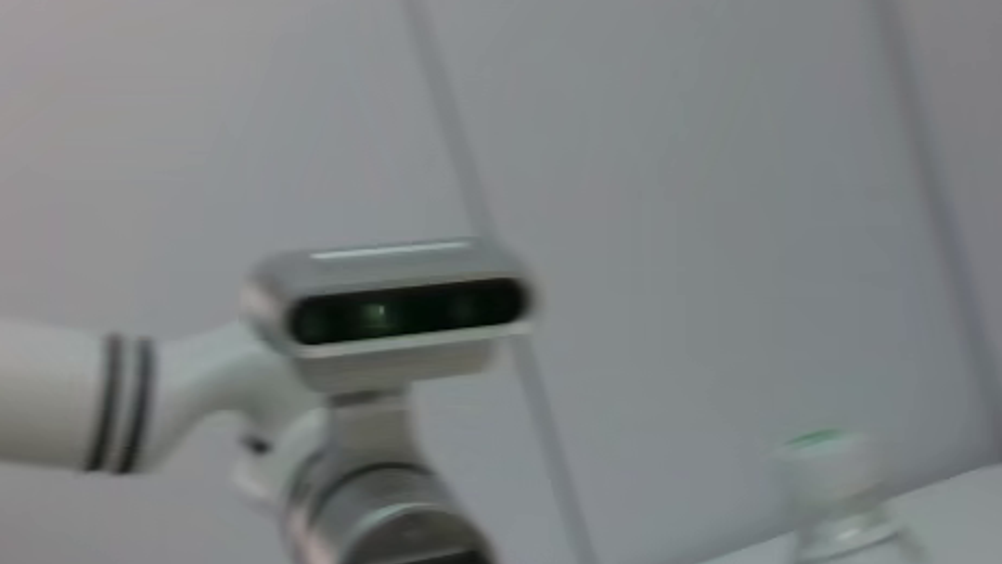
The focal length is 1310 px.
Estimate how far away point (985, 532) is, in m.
0.849
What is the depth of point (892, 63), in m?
0.984
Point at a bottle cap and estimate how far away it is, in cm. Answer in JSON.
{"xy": [833, 467], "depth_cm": 41.6}
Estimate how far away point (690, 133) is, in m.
0.942
